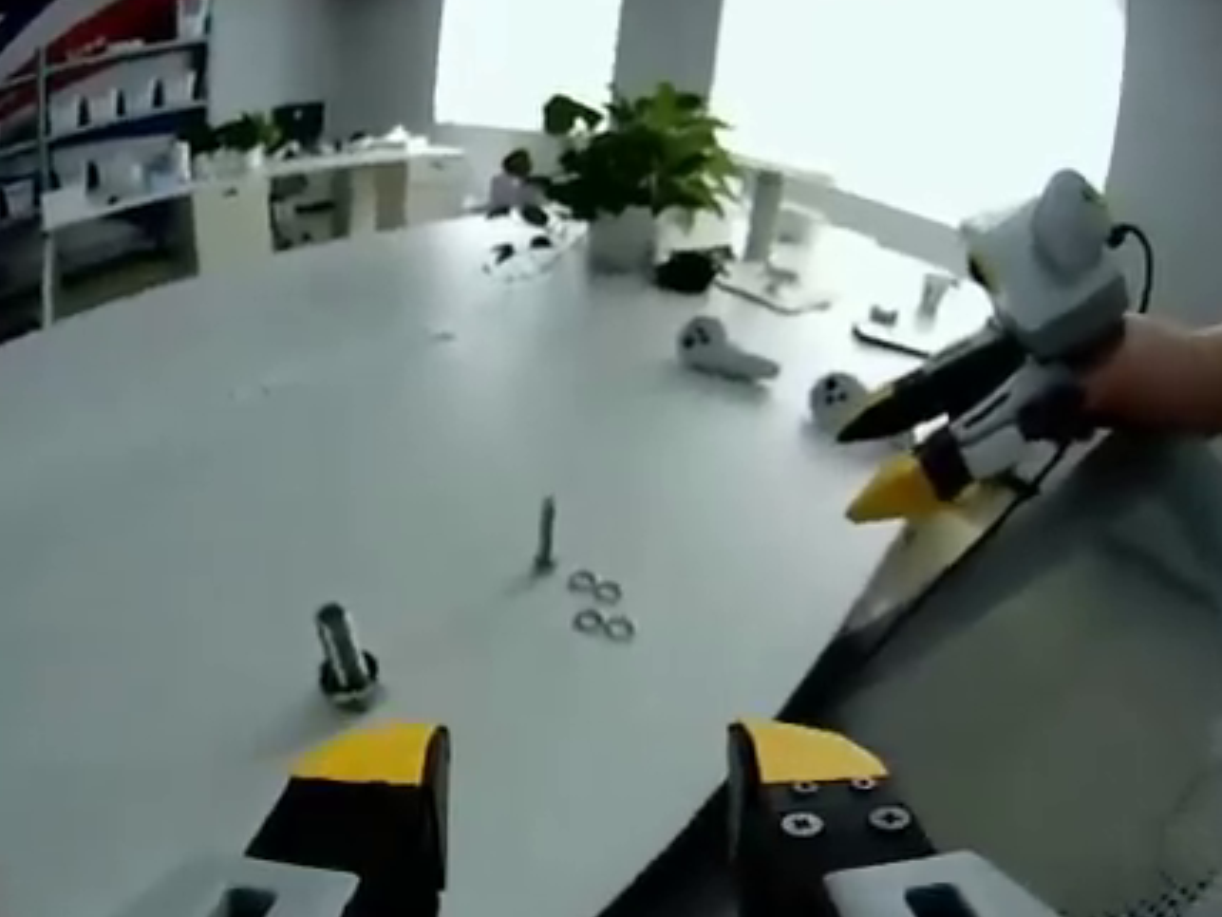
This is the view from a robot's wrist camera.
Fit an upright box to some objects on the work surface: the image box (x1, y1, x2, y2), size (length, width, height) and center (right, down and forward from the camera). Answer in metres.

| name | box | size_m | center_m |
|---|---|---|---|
| large metal bolt | [316, 604, 379, 706] | [0.034, 0.018, 0.067] | [-0.140, 0.111, 0.283] |

